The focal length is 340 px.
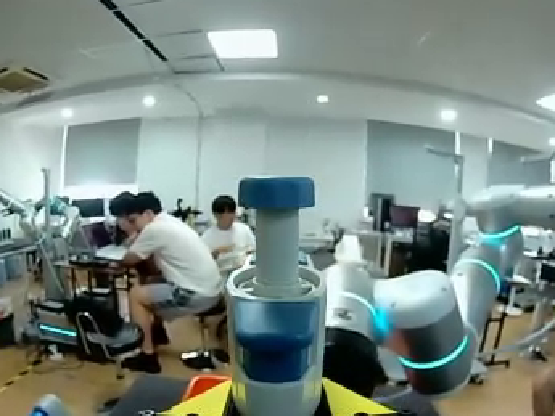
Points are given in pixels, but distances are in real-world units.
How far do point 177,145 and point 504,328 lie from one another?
5320 mm

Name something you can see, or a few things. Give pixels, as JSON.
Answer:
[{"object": "pipette", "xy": [275, 383]}]

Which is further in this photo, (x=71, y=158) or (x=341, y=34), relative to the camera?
(x=71, y=158)

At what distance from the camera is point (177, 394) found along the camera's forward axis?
64.6cm

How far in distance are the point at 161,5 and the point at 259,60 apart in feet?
4.654

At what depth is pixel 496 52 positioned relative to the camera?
238.0 cm

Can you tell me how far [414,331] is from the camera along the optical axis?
365 mm

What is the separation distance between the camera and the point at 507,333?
2.766m

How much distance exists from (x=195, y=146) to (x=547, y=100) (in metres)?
5.116

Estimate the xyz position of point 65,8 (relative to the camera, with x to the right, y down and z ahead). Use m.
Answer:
(-1.543, -1.563, 1.864)

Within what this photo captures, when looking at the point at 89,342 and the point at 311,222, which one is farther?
the point at 311,222

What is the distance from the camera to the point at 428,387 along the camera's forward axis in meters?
0.376

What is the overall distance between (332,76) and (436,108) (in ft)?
5.291

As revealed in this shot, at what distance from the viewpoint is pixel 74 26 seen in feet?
7.151

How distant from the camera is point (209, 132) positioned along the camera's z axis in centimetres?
538.8

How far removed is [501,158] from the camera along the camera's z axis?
5.356 meters

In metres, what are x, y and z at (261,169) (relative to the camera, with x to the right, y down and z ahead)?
(-0.251, -0.613, 5.386)

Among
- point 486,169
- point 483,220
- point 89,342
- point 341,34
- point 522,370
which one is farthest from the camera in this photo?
point 486,169
